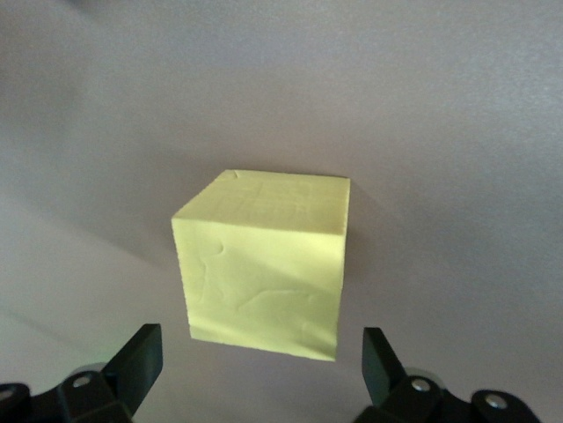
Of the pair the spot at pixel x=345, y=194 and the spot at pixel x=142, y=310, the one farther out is the spot at pixel x=142, y=310.
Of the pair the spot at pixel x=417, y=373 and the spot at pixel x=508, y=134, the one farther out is the spot at pixel x=417, y=373.
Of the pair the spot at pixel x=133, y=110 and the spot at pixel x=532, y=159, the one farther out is the spot at pixel x=133, y=110.
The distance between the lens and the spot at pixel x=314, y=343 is 13 centimetres.
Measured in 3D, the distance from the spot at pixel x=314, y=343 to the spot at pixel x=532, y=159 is 12 centimetres.
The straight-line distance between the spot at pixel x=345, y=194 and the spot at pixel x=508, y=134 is 7 centimetres.
